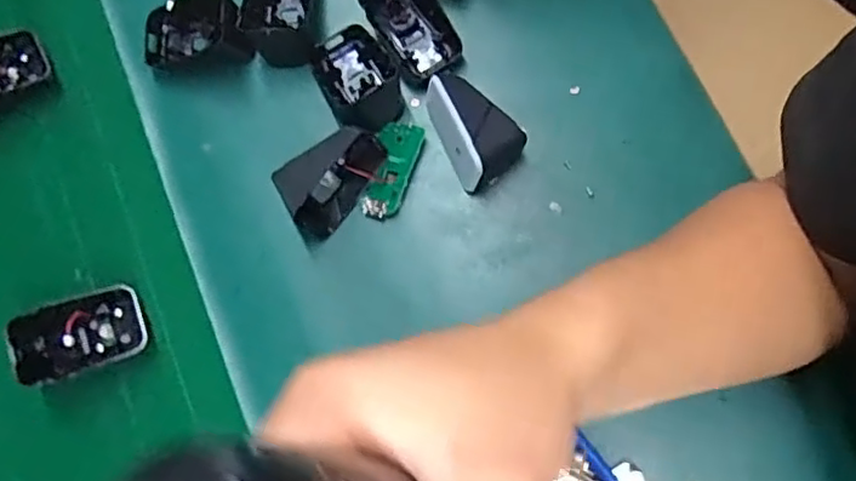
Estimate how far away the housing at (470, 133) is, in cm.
42.9
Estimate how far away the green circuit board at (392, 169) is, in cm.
44.1
